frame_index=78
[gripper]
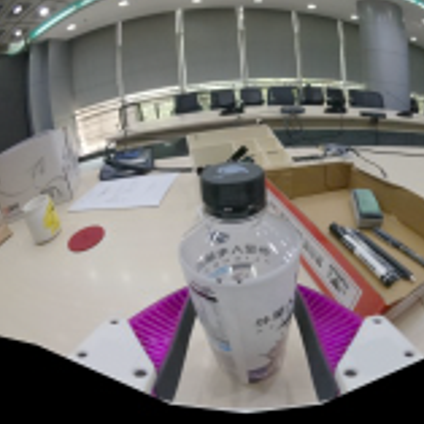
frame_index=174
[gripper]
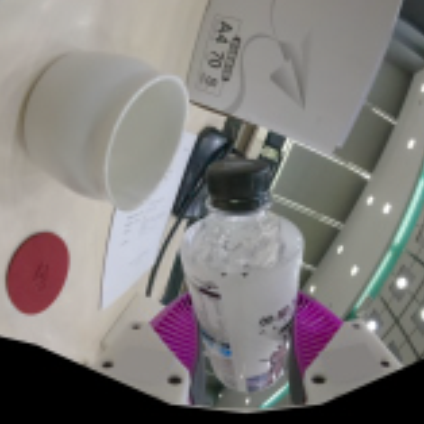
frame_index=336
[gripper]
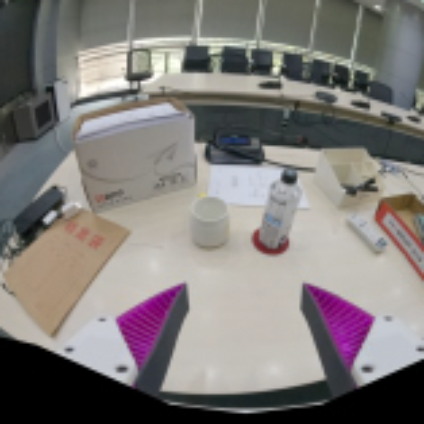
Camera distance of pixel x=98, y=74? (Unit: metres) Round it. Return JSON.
{"estimate_m": 4.0}
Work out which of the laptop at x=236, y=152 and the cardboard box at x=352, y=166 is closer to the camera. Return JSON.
{"estimate": "cardboard box"}
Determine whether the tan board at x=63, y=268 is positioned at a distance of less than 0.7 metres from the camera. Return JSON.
{"estimate": true}
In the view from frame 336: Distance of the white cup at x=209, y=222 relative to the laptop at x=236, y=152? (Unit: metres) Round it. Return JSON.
{"estimate_m": 0.4}
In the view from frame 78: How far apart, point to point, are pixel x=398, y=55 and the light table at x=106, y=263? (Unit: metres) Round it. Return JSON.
{"estimate_m": 4.8}
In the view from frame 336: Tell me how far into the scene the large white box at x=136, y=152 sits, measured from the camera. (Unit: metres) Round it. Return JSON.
{"estimate_m": 0.5}
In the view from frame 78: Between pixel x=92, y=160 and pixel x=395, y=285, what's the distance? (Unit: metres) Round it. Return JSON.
{"estimate_m": 5.4}
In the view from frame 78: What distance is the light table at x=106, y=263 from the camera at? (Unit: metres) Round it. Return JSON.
{"estimate_m": 0.4}
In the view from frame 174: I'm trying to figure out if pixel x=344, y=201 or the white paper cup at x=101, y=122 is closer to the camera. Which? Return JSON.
{"estimate": "white paper cup at x=101, y=122"}
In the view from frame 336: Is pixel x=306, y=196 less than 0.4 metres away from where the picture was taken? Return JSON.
{"estimate": false}
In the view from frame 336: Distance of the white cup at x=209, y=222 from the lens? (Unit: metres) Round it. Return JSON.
{"estimate_m": 0.5}
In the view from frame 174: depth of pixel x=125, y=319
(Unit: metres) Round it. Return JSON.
{"estimate_m": 0.4}
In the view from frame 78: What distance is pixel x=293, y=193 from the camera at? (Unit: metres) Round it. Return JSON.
{"estimate_m": 0.5}
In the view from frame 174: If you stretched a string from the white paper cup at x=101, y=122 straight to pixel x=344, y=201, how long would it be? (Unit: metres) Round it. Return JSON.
{"estimate_m": 5.5}
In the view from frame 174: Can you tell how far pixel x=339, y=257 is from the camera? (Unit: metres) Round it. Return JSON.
{"estimate_m": 4.4}
